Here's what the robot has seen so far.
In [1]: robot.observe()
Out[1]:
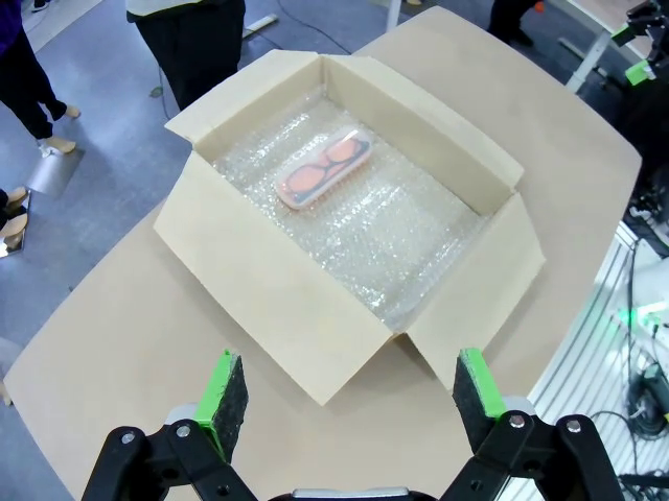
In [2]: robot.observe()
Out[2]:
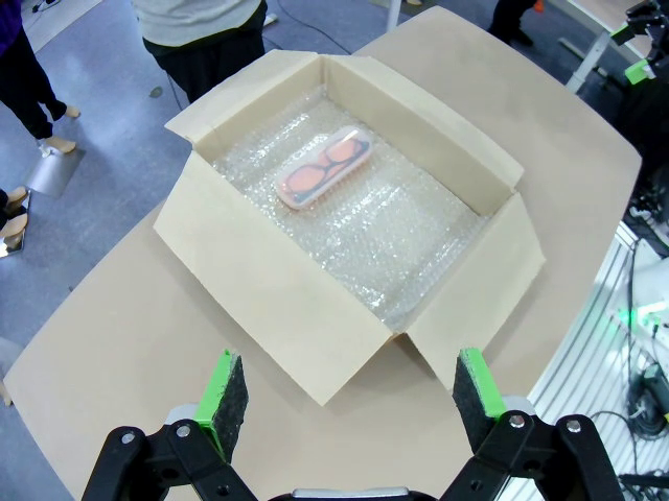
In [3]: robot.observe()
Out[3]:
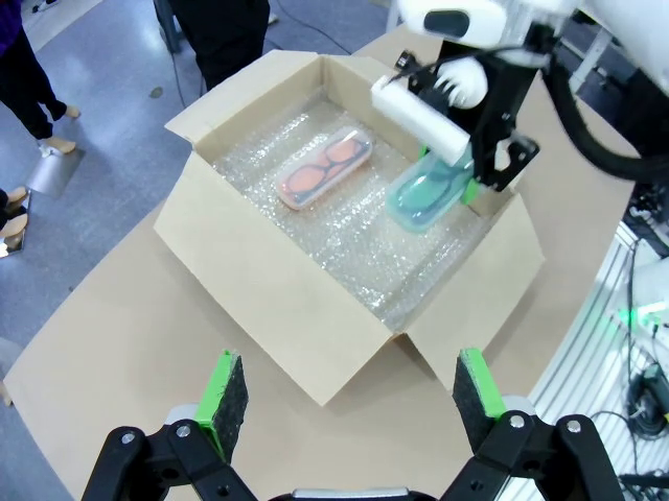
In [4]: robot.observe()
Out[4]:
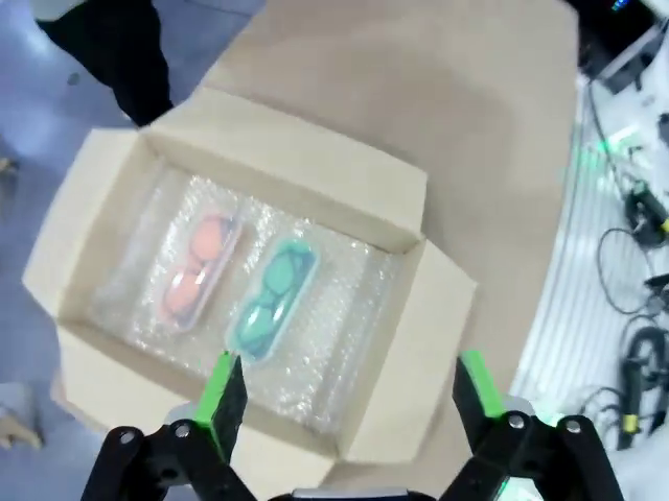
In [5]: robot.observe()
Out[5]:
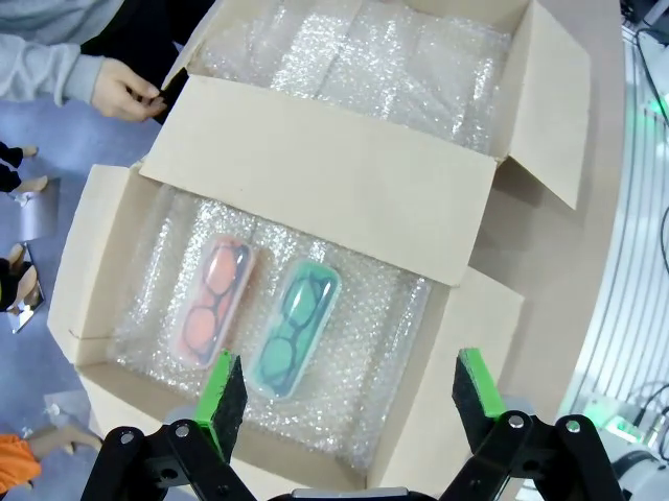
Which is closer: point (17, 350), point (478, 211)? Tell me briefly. point (478, 211)
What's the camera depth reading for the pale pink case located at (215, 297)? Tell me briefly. Depth: 0.438 metres.
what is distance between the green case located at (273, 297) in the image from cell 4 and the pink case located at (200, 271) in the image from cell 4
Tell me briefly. I'd say 0.106 metres.
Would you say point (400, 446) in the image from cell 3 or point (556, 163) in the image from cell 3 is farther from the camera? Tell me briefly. Point (556, 163) in the image from cell 3, by depth.
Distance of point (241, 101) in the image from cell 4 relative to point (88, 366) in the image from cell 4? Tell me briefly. roughly 0.366 metres
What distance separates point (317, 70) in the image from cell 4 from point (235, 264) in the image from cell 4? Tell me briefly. Just about 0.311 metres.
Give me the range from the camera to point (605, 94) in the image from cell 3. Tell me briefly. 1.939 metres or so.
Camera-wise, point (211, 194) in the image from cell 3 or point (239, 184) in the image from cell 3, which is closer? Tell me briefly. Point (211, 194) in the image from cell 3.
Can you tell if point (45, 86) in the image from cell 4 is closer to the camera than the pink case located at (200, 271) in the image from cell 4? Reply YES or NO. NO
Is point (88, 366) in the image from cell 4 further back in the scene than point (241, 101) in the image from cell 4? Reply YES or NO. NO
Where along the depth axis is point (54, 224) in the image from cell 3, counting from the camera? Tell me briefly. 1.463 metres from the camera.
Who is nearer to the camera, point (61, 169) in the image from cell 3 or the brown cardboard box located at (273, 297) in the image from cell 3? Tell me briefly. That would be the brown cardboard box located at (273, 297) in the image from cell 3.
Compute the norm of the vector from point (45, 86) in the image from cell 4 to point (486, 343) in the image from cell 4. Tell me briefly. I get 2.204 metres.
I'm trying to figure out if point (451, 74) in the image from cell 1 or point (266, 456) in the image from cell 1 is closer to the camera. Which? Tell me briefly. Point (266, 456) in the image from cell 1 is in front.
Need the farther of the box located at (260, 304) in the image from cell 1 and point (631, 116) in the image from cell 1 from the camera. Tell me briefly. My answer is point (631, 116) in the image from cell 1.
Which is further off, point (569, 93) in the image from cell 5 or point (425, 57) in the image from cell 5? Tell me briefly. Probably point (425, 57) in the image from cell 5.
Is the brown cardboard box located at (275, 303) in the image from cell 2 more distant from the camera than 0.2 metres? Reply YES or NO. YES
